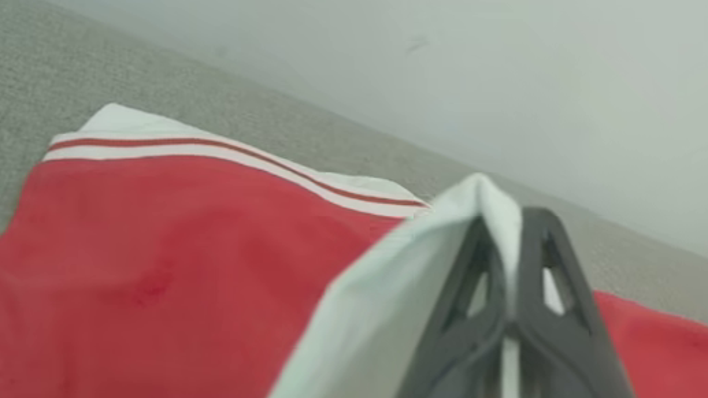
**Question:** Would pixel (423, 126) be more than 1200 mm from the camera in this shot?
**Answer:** No

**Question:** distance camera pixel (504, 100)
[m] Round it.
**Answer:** Roughly 0.54 m.

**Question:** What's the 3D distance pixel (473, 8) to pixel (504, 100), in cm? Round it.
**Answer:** ~9 cm

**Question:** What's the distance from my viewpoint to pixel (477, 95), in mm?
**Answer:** Its depth is about 533 mm.

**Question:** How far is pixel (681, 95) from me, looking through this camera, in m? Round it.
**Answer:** Close to 0.55 m.

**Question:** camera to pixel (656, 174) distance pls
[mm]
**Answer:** That's 608 mm.

